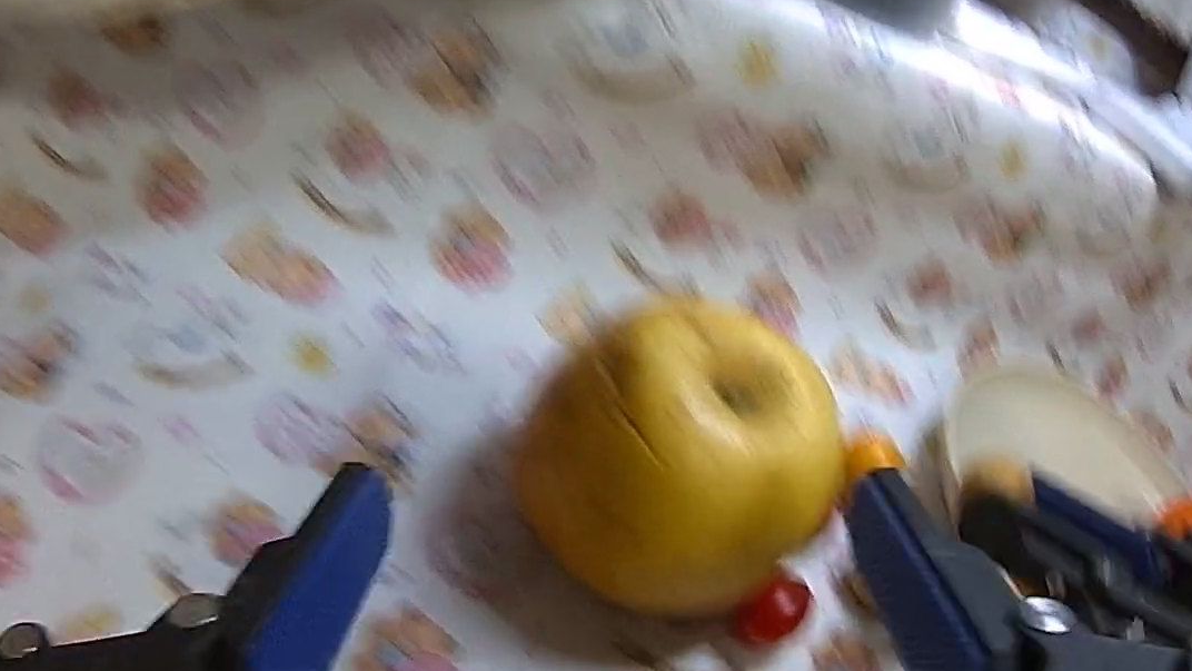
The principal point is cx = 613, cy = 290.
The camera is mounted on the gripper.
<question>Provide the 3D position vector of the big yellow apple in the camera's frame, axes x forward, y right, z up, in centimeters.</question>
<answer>(15.2, 1.6, -3.8)</answer>
